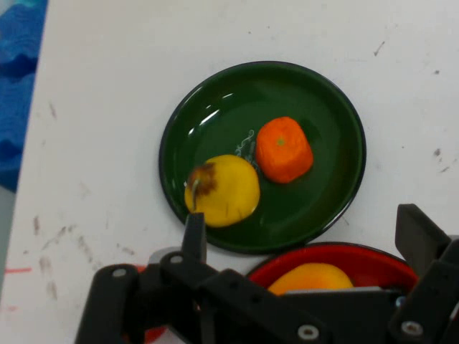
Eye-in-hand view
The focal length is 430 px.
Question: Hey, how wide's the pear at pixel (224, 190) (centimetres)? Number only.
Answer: 7.8

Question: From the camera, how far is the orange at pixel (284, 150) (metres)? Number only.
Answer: 0.441

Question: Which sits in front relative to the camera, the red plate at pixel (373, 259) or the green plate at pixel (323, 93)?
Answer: red plate

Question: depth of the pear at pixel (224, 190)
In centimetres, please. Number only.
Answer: 41.4

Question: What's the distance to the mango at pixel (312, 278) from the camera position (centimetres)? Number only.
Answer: 38.7

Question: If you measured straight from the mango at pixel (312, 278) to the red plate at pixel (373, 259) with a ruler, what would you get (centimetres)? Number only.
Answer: 6.1

